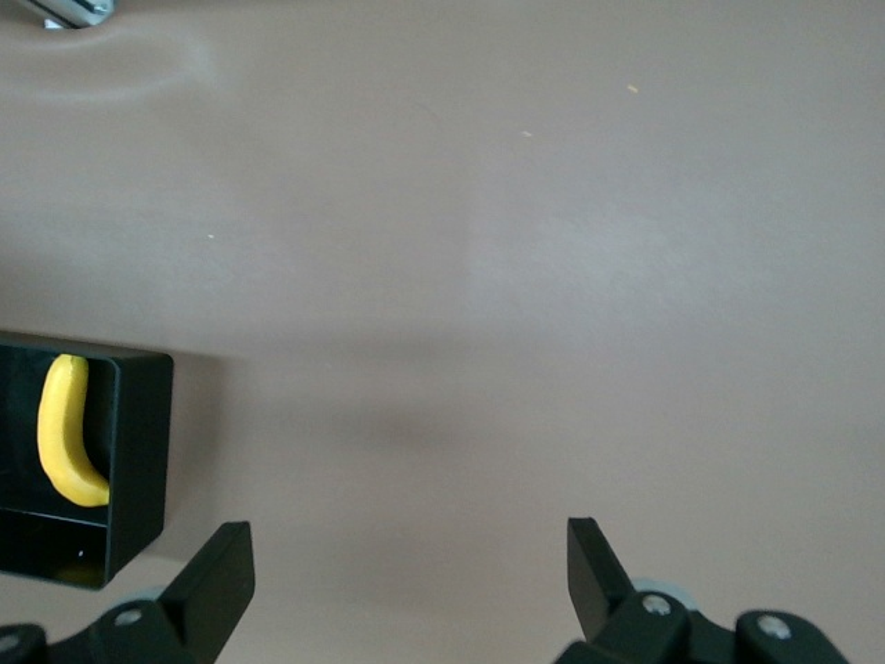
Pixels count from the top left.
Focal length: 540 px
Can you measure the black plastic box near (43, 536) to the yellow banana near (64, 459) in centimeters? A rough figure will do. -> 11
